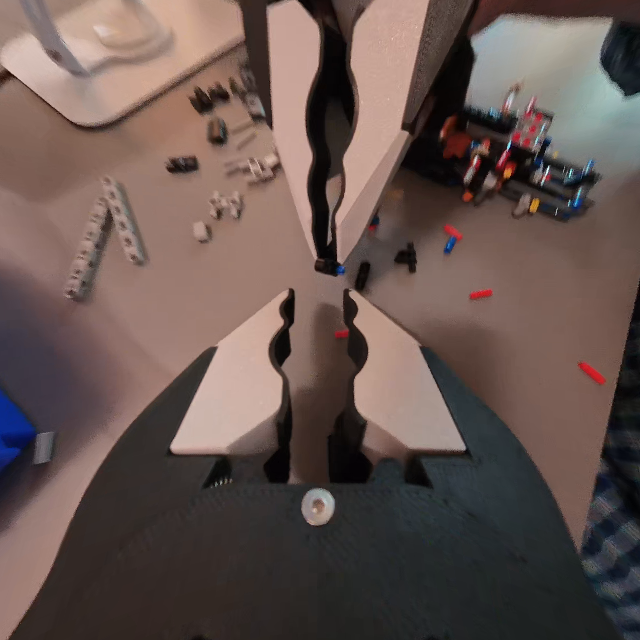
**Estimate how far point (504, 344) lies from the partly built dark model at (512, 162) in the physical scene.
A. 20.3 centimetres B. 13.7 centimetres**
B. 13.7 centimetres

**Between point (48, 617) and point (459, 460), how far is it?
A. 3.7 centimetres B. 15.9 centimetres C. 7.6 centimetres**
C. 7.6 centimetres

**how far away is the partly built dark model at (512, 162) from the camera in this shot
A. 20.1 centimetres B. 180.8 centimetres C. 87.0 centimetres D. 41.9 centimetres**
A. 20.1 centimetres

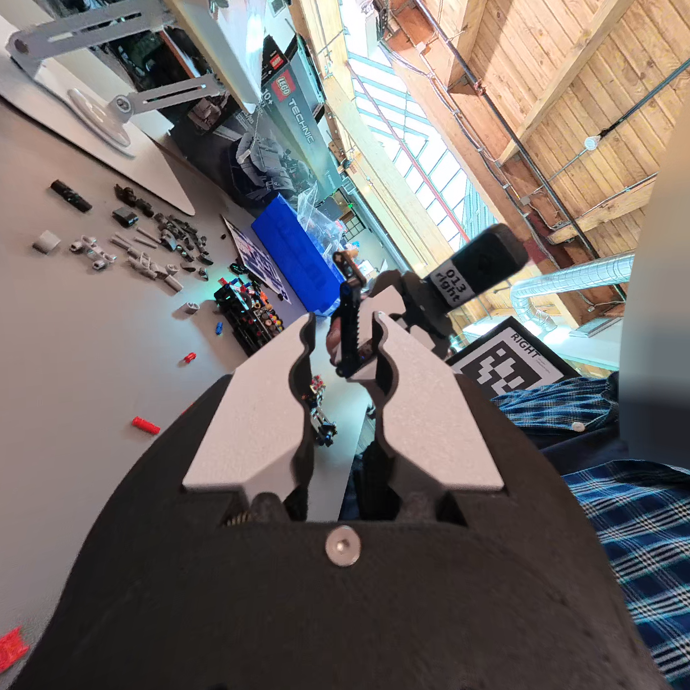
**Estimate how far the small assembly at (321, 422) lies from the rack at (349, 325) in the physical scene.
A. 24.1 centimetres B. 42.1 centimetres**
A. 24.1 centimetres

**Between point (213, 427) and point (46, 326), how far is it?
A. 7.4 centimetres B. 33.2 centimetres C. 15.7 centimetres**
C. 15.7 centimetres

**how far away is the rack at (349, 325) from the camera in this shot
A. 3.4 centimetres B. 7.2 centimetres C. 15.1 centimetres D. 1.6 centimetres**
C. 15.1 centimetres

